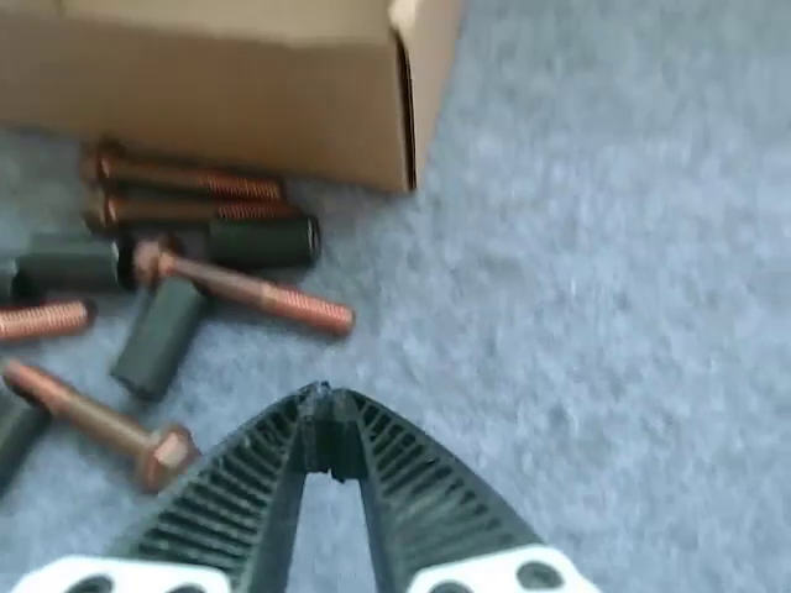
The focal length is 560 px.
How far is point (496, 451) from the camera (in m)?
0.164
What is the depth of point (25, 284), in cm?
19.0
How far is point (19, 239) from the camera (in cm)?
21.4
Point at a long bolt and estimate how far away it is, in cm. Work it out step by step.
Location: (241, 288)
Edges: (135, 257), (353, 317)
Size in pixels = sqrt((353 - 135)**2 + (317 - 257)**2) = 226 px
True size ~ 7.8 cm
Depth = focal length * true size / size in pixels = 560 * 7.8 / 226 = 19.3 cm
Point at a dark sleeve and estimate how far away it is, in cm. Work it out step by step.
Location: (156, 335)
Edges: (130, 390), (189, 282)
Size in pixels = sqrt((189 - 130)**2 + (390 - 282)**2) = 123 px
True size ~ 3.8 cm
Depth = focal length * true size / size in pixels = 560 * 3.8 / 123 = 17.3 cm
